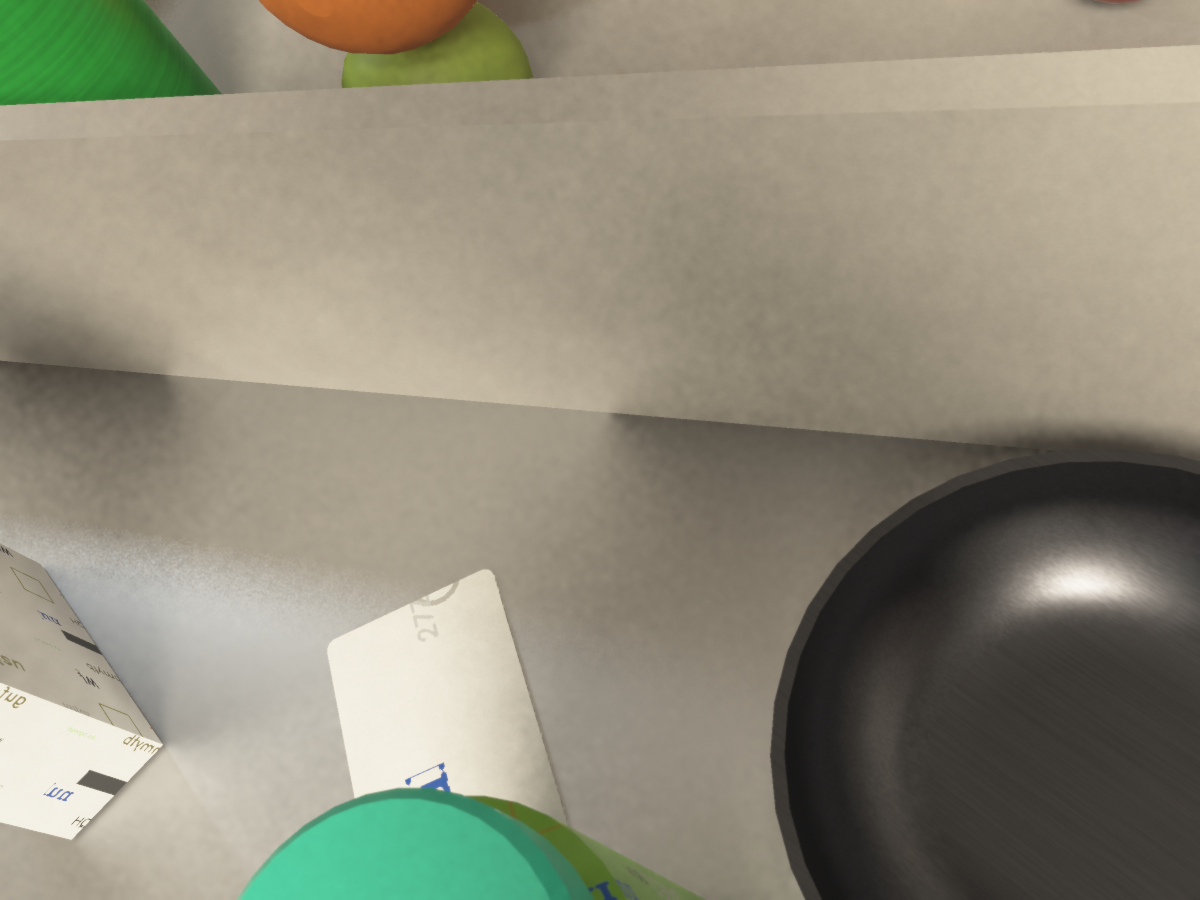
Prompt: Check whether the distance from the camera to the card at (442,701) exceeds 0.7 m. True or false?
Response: False.

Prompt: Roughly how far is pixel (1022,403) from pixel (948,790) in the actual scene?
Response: 0.091 m.

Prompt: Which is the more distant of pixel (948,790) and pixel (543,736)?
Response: Pixel (543,736).

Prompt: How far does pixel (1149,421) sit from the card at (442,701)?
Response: 0.190 m.

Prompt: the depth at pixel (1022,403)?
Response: 0.264 m.

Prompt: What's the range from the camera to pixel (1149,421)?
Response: 0.256 m.

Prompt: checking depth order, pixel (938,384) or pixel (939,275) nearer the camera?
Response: Pixel (939,275).

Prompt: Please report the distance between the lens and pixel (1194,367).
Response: 0.233 m.

